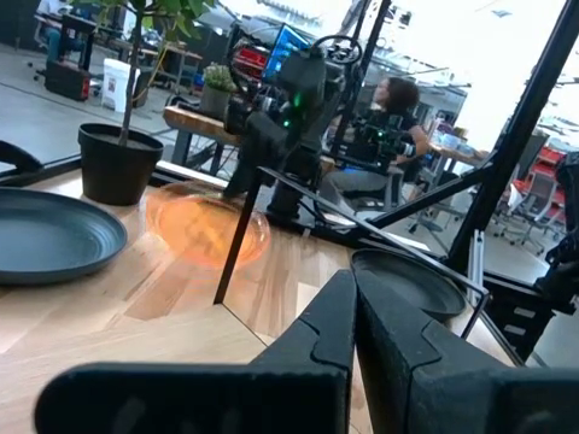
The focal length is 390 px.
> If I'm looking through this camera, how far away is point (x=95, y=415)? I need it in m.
0.036
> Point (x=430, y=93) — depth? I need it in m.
4.461
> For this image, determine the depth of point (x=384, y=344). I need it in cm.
7.1
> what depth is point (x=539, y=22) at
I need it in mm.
4042
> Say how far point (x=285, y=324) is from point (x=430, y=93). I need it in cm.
460.9
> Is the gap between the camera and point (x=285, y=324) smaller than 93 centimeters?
Yes
